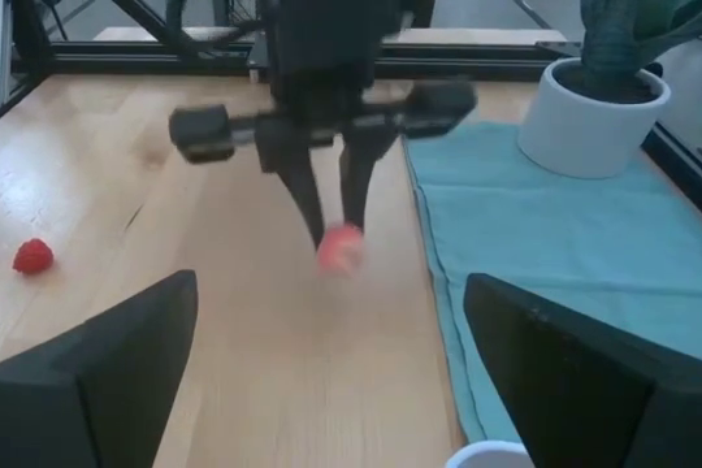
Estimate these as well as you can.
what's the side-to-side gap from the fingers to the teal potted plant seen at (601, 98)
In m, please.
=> Should be 0.256 m right.
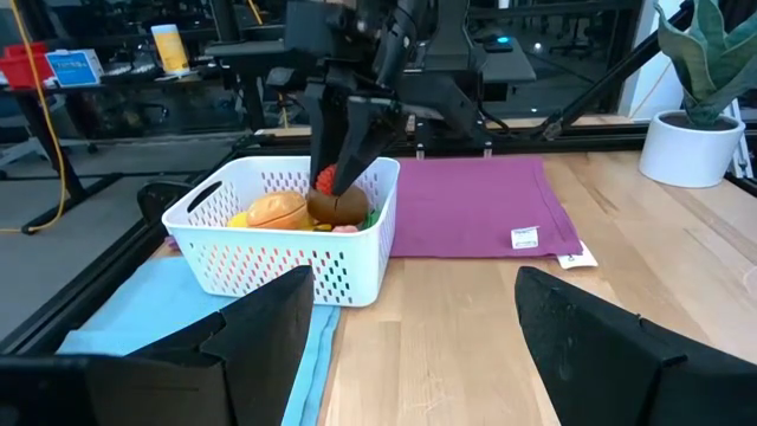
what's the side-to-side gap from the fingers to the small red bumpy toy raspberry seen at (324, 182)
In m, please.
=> Should be 0.059 m left.
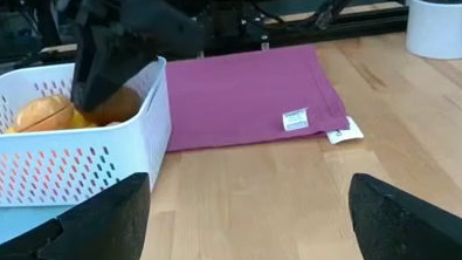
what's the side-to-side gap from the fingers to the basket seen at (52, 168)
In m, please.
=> Should be 0.147 m left.
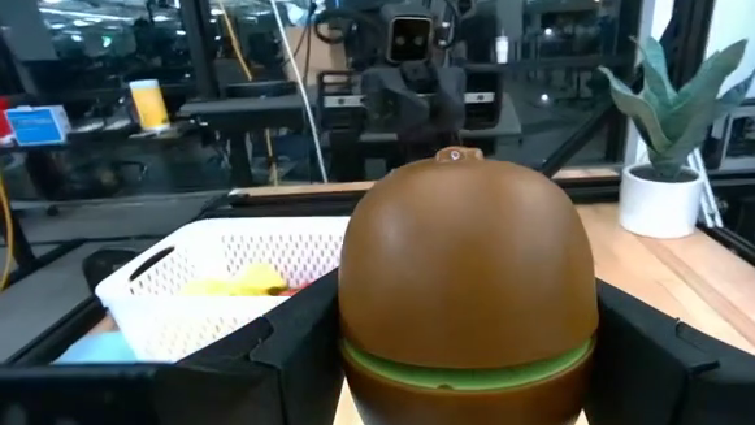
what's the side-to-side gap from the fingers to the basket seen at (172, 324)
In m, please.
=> Should be 0.200 m left.
